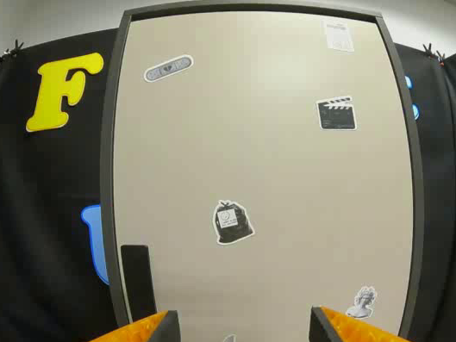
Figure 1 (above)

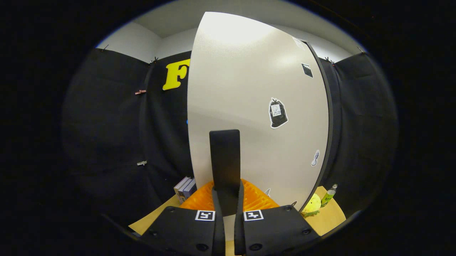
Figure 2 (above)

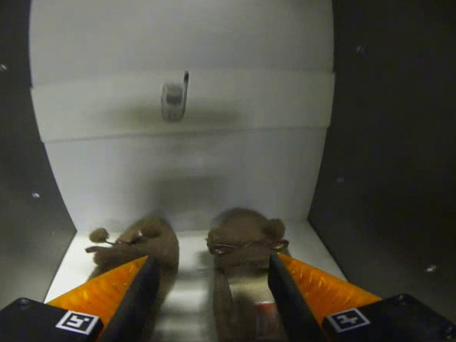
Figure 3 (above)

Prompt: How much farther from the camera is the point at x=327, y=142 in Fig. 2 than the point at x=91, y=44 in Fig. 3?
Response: 46 millimeters

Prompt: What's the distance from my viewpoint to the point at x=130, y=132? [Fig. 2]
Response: about 678 millimeters

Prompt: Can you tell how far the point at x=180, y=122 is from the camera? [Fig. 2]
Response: about 818 millimeters

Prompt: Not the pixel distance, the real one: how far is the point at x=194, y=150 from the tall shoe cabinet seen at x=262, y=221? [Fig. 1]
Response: about 112 millimeters

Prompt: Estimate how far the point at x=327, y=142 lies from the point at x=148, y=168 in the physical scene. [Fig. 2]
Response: about 1215 millimeters

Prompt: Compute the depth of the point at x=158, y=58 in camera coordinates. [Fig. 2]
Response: about 793 millimeters

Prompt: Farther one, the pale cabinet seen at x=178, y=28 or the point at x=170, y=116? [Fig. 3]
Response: the point at x=170, y=116

